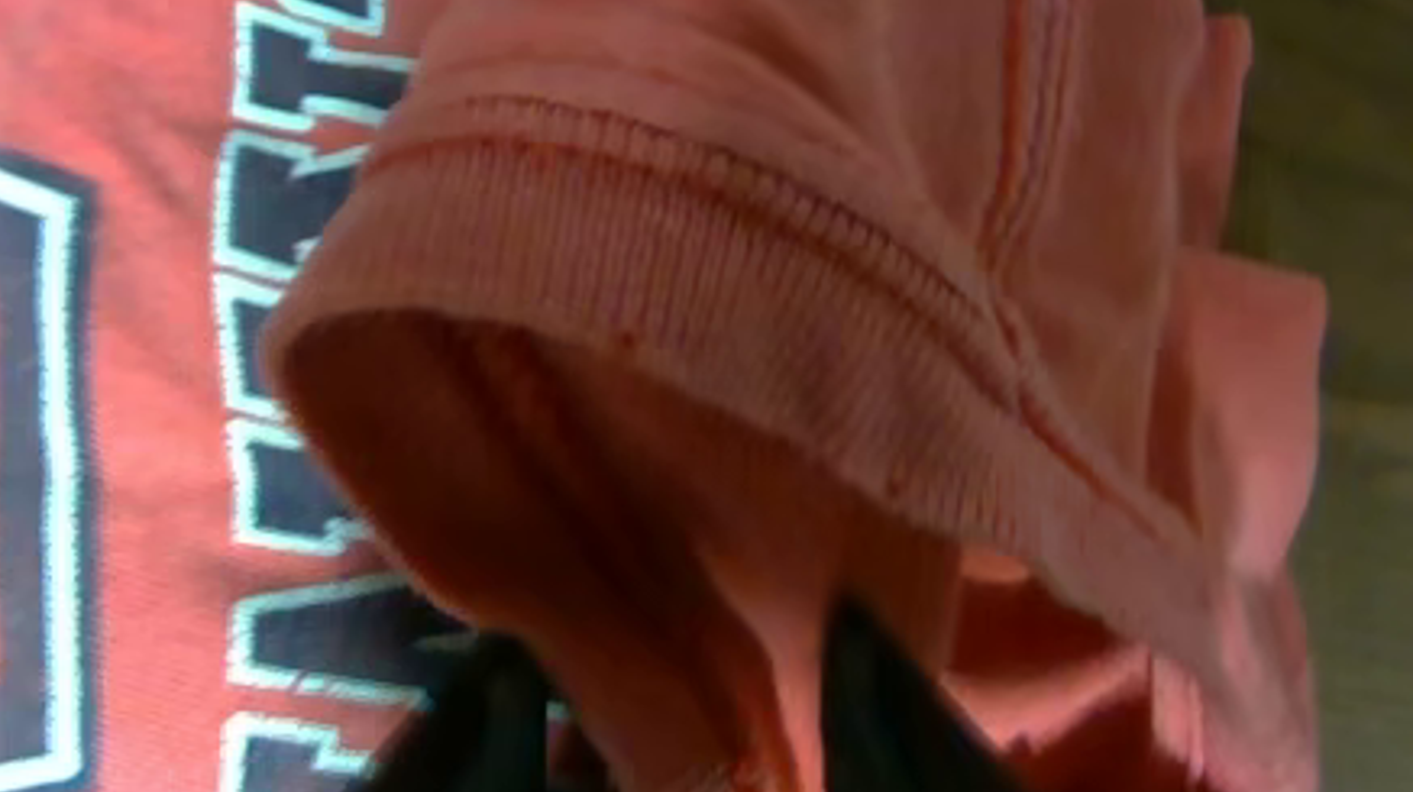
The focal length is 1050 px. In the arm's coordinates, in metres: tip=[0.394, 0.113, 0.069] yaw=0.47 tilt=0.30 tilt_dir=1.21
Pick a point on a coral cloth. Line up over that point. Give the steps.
Coral cloth: pixel (803, 321)
Spot straight below the gripper: (568, 412)
Error right in the picture ≈ 0.007 m
Error up in the picture ≈ 0.038 m
Picture right, in the arm's axes = (cos(yaw), sin(yaw)) = (cos(0.47), sin(0.47)) = (0.892, 0.453)
Picture up, in the arm's axes = (-sin(yaw), cos(yaw)) = (-0.453, 0.892)
Move = error right · picture right + error up · picture up = 0.007 · (0.892, 0.453) + 0.038 · (-0.453, 0.892) = (-0.011, 0.037) m
Goal = tip + move = (0.394, 0.113) + (-0.011, 0.037) = (0.383, 0.150) m
Length of the move = √((-0.011)² + 0.037²) = 0.039 m
Lined up already (within 0.02 m)? 0.039 ≥ 0.02, so no
